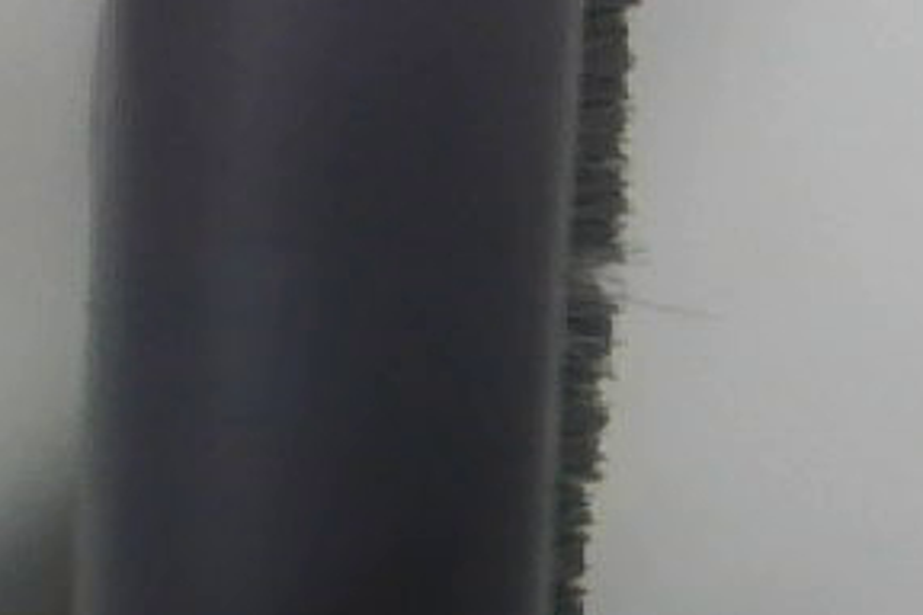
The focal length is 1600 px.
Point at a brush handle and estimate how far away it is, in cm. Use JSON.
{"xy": [334, 97], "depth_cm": 9.7}
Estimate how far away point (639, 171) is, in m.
0.175
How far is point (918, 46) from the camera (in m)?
0.184
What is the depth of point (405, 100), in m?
0.097
